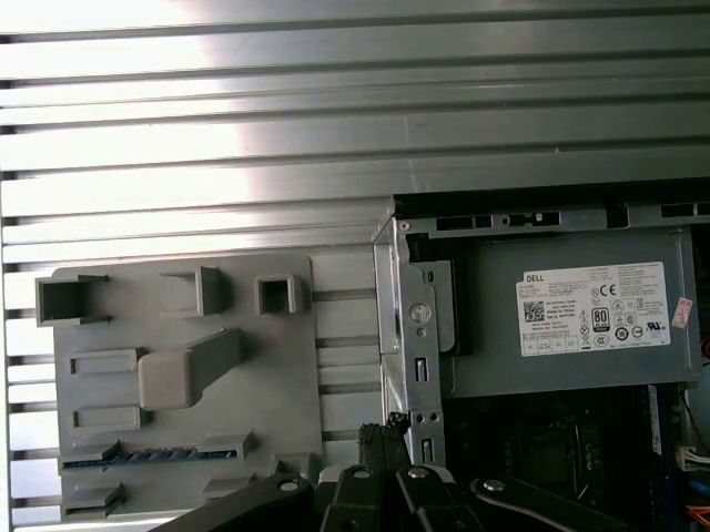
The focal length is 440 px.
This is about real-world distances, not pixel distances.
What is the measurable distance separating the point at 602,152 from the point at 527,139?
0.07 meters

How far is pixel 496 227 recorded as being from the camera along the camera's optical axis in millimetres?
212

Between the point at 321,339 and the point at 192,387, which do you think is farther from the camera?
the point at 321,339

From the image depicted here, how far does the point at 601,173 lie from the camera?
0.38m

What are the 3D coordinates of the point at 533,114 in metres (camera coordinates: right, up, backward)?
(0.158, 0.138, -0.383)

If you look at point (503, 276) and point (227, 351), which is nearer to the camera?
point (503, 276)

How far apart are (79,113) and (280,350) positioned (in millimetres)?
271

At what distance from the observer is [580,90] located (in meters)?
0.39

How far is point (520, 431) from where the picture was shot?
356mm

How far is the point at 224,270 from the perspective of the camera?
0.37 m

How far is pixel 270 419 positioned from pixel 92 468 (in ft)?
0.46

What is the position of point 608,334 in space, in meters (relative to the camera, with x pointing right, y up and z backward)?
(0.129, -0.032, -0.221)

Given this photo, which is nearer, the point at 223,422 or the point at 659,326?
the point at 659,326

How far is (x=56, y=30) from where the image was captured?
38.2 cm

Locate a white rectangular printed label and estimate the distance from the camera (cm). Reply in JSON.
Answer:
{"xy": [594, 309], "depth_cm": 22.2}

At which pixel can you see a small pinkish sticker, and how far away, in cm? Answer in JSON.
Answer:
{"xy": [679, 314], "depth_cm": 22.2}

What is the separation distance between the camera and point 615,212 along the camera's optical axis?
8.41 inches

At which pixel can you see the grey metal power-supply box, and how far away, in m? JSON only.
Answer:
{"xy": [488, 355], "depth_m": 0.220}

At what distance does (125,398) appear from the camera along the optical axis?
36.4 cm

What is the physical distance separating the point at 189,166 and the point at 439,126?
0.722ft
